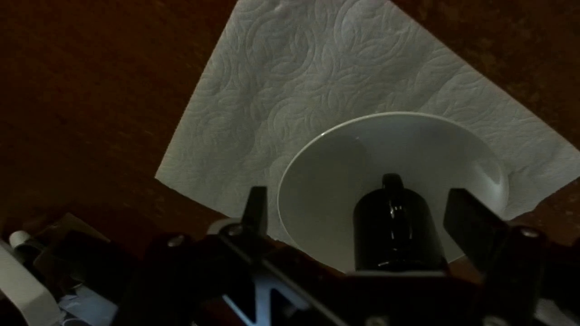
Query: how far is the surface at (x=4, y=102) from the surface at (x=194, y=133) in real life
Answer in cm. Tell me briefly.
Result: The distance from the surface at (x=194, y=133) to the surface at (x=4, y=102) is 19.3 centimetres.
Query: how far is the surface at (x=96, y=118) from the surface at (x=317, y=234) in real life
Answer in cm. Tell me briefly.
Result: The distance from the surface at (x=317, y=234) to the surface at (x=96, y=118) is 26.2 centimetres.
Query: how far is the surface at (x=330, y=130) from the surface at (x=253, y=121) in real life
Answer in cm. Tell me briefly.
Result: The distance from the surface at (x=253, y=121) to the surface at (x=330, y=130) is 7.7 centimetres.
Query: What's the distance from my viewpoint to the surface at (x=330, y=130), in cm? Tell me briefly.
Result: The distance from the camera to the surface at (x=330, y=130) is 28.4 centimetres.
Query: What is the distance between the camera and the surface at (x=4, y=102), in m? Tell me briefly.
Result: In camera coordinates, the surface at (x=4, y=102) has a depth of 0.333 metres.
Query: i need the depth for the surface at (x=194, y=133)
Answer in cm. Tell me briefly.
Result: From the viewpoint of this photo, the surface at (x=194, y=133) is 33.1 centimetres away.
